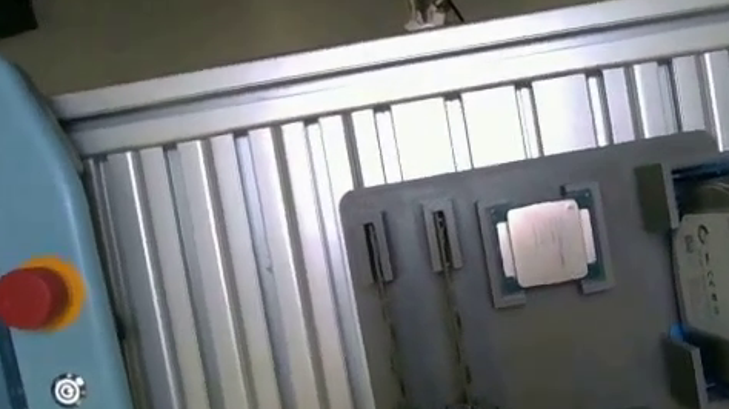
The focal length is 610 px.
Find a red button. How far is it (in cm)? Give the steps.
Location: (29, 295)
Edges: (29, 268), (29, 329)
Size in pixels = 329 - 268 = 61 px
Physical size ≈ 2.9 cm
Depth = focal length × physical size / size in pixels = 610 × 2.9 / 61 = 29.0 cm
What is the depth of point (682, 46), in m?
0.336
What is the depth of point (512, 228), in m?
0.315
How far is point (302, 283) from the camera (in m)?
0.343
